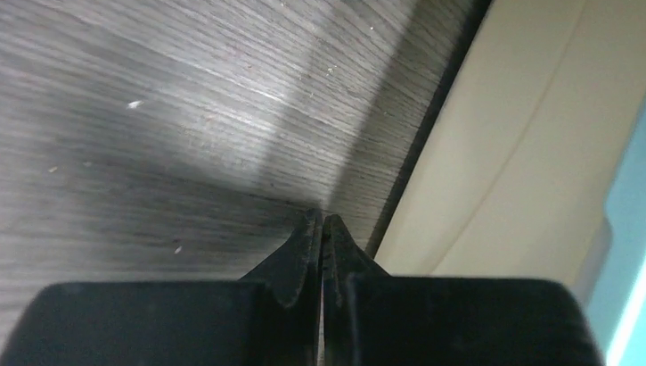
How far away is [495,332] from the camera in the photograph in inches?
1.23

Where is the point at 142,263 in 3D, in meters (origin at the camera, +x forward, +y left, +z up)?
(0.110, 0.052, -0.023)

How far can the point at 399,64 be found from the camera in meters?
0.159

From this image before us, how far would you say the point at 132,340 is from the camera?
0.031 metres

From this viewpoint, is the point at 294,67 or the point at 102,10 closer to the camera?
the point at 102,10

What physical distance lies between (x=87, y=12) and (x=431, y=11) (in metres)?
0.132

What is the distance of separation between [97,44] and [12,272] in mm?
57

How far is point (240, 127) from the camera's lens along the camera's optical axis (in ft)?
0.389

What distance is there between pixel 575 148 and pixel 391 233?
79 mm

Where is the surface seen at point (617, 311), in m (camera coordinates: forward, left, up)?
(0.100, -0.077, -0.034)

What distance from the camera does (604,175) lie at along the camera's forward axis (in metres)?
0.114

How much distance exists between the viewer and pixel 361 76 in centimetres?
14.7

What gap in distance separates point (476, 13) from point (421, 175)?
0.087 m

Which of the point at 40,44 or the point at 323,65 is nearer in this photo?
the point at 40,44

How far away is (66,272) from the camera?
0.098 metres

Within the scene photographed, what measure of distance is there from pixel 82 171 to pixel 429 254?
0.400 feet

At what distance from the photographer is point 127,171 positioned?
0.100 meters

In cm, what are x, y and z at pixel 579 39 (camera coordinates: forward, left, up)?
(13.2, -9.0, 5.0)

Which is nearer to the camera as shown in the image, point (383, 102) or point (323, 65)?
point (323, 65)

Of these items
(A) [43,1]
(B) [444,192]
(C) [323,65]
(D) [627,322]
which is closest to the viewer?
(A) [43,1]

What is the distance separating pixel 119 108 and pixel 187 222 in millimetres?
38

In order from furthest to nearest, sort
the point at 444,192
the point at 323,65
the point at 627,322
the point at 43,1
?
the point at 444,192 → the point at 323,65 → the point at 627,322 → the point at 43,1

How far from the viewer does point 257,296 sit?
3.6cm
